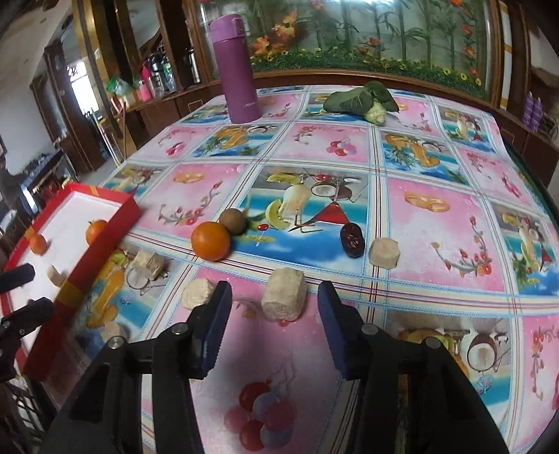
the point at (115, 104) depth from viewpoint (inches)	52.8
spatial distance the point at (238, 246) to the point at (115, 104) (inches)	83.9
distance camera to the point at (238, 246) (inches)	7.4
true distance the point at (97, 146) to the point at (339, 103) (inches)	157.5
